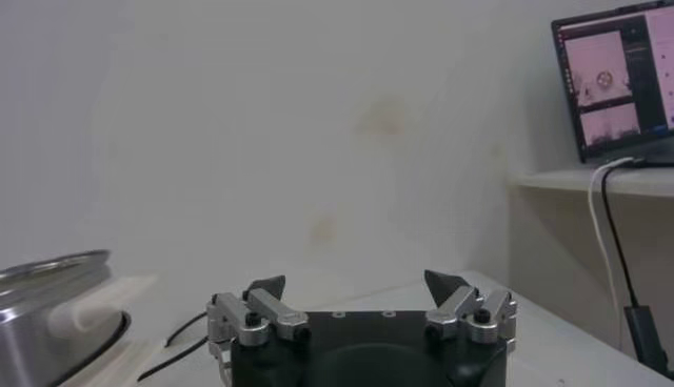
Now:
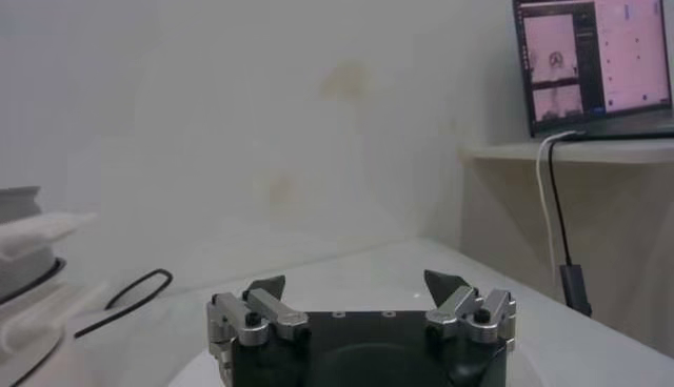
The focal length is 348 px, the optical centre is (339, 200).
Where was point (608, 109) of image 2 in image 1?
[670, 127]
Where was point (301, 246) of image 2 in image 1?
[345, 284]
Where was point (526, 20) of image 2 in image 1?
[567, 42]
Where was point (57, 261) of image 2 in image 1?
[123, 317]
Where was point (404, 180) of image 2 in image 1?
[447, 213]
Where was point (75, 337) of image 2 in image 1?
[138, 380]
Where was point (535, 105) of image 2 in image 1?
[584, 129]
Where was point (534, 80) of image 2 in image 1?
[580, 103]
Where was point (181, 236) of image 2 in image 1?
[231, 277]
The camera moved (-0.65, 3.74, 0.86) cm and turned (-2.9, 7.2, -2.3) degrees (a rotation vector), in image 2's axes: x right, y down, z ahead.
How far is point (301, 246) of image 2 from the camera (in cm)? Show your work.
Match in image 1: (345, 284)
Lens distortion: small
With the camera's turn undone = (345, 284) rotated by (2.9, -7.2, 2.3) degrees = (298, 265)
Parallax in y = 265 - 246 = 19 px
Pixels from centre = 265 - 200 = 65 px
Depth = (focal length · move down - pixels from centre · move ahead) / parallax = (348 · 3.74 - 65 · 0.86) / 19 = (1301.52 - 55.9) / 19 = 1245.62 / 19 = 65.6 cm
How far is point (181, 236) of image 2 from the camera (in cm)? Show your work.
Match in image 1: (231, 277)
Lens distortion: small
With the camera's turn undone = (231, 277) rotated by (2.9, -7.2, 2.3) degrees = (179, 257)
Parallax in y = 257 - 236 = 21 px
Pixels from centre = 257 - 200 = 57 px
Depth = (focal length · move down - pixels from centre · move ahead) / parallax = (348 · 3.74 - 57 · 0.86) / 21 = (1301.52 - 49.02) / 21 = 1252.5 / 21 = 59.6 cm
